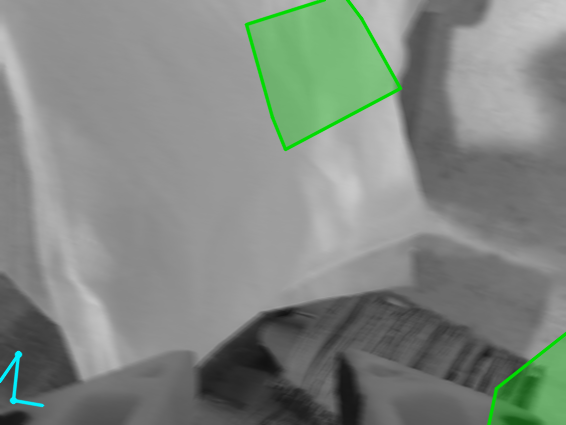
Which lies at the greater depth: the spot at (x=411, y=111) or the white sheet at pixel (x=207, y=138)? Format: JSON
{"result": "spot at (x=411, y=111)"}
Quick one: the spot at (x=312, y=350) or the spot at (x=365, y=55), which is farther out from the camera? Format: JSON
{"result": "spot at (x=312, y=350)"}
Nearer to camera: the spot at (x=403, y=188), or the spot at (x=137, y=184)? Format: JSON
{"result": "spot at (x=137, y=184)"}
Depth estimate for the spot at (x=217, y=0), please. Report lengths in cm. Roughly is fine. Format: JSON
{"result_cm": 12}
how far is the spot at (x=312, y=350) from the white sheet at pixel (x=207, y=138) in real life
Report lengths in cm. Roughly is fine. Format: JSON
{"result_cm": 17}
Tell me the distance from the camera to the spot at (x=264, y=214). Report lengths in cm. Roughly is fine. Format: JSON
{"result_cm": 14}
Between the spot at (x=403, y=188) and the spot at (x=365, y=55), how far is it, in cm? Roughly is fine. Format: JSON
{"result_cm": 8}
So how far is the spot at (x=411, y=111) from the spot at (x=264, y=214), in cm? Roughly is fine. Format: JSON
{"result_cm": 28}
